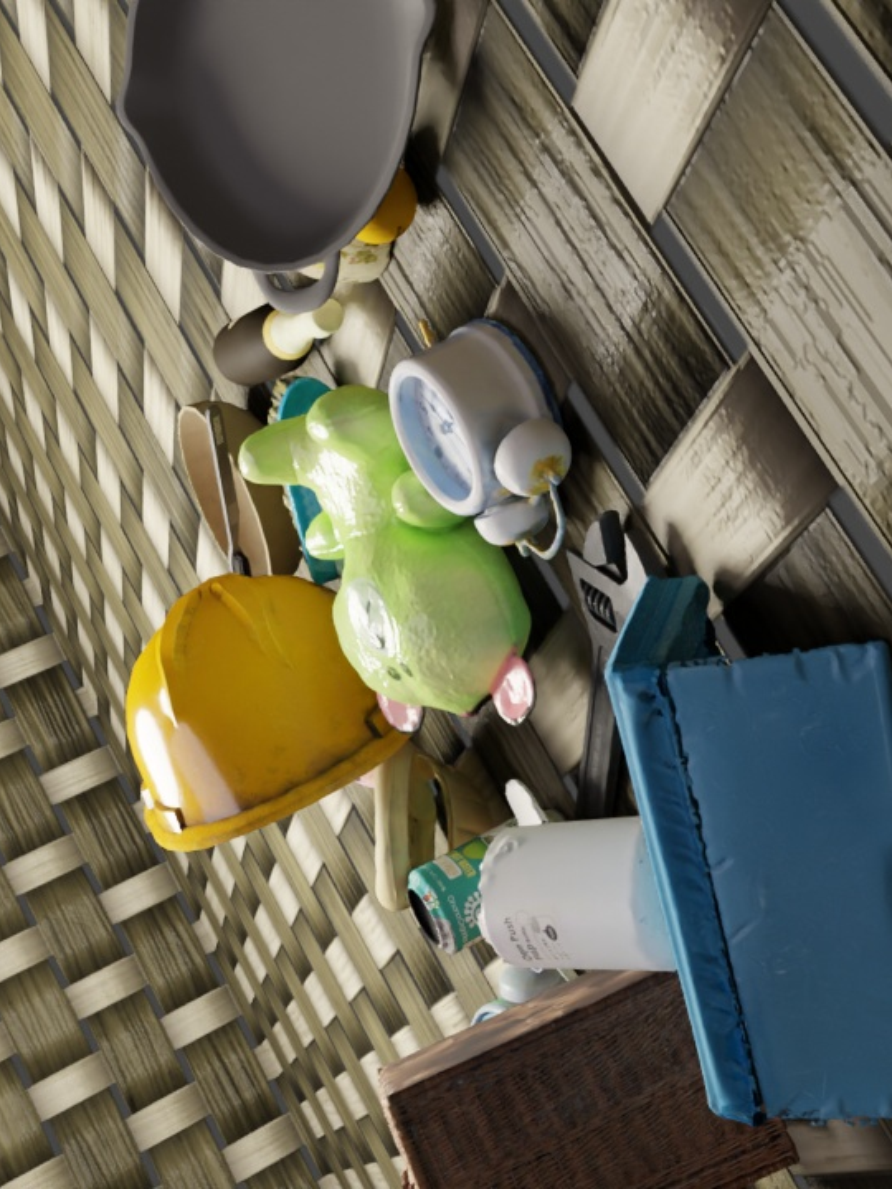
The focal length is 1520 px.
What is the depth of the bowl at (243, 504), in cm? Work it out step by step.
Opposite edges: (211, 400), (263, 576)
Real size parallel to the image plane ≈ 13.8 cm
Size in the image = √((263 - 211)² + (576 - 400)²) = 184 px
Distance = focal length × real size / size in the image = 1520 × 13.8 / 184 = 114.0 cm
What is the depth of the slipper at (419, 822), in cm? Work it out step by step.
Opposite edges: (406, 744), (406, 908)
Real size parallel to the image plane ≈ 11.2 cm
Size in the image = 908 - 744 = 164 px
Distance = focal length × real size / size in the image = 1520 × 11.2 / 164 = 103.8 cm
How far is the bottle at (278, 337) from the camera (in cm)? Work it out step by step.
Opposite edges: (217, 366), (343, 307)
Real size parallel to the image plane ≈ 8.7 cm
Size in the image = √((343 - 217)² + (366 - 307)²) = 139 px
Distance = focal length × real size / size in the image = 1520 × 8.7 / 139 = 95.1 cm
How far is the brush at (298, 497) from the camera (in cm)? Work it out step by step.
Opposite edges: (305, 375), (316, 584)
Real size parallel to the image plane ≈ 13.1 cm
Size in the image = √((316 - 305)² + (584 - 375)²) = 209 px
Distance = focal length × real size / size in the image = 1520 × 13.1 / 209 = 95.3 cm
